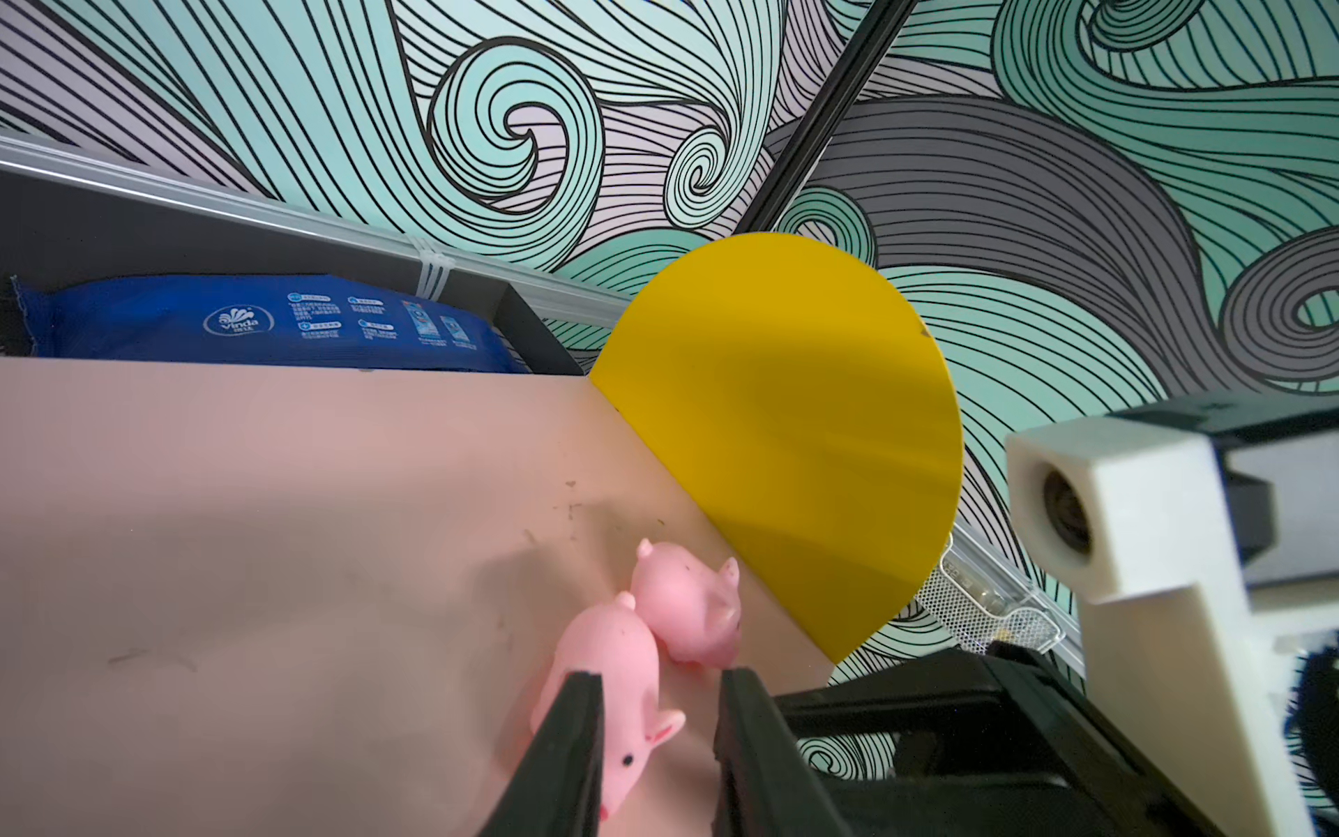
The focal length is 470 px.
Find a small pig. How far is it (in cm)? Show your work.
Position in the image: (690, 612)
Endpoints: (634, 595), (740, 613)
Size in the image = √((740 − 634)² + (613 − 595)²) = 108 px
True size ≈ 4.1 cm
Depth = focal length × true size / size in the image = 470 × 4.1 / 108 = 17.8 cm
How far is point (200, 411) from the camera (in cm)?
13.8
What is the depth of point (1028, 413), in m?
0.463
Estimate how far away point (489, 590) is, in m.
0.153
